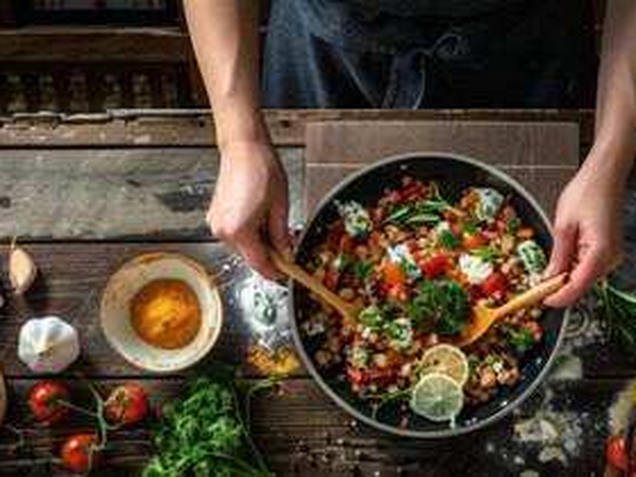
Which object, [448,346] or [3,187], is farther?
[3,187]

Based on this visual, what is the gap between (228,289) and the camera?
246cm

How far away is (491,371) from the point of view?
2195 mm

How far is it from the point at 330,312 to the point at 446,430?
0.34m

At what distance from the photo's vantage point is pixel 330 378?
225 centimetres

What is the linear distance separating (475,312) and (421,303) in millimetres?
115

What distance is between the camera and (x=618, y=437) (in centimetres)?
225

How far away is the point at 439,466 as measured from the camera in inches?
91.7

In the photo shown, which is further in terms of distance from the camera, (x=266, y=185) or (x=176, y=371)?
(x=176, y=371)

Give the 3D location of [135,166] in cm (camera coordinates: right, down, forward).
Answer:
(-42, -16, 256)

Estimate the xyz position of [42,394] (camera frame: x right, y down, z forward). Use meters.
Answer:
(-0.57, 0.33, 2.36)

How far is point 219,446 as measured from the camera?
224 centimetres

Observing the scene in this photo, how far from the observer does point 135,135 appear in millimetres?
2574

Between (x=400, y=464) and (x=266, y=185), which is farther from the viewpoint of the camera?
(x=400, y=464)

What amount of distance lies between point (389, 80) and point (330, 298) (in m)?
0.60

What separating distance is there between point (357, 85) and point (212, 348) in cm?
69

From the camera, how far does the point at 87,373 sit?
246 cm

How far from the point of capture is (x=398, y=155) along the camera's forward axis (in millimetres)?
2290

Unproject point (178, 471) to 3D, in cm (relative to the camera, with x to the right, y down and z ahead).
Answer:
(-28, 48, 227)

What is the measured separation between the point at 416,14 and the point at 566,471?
1.02 m

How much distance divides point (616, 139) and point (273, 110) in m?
0.91
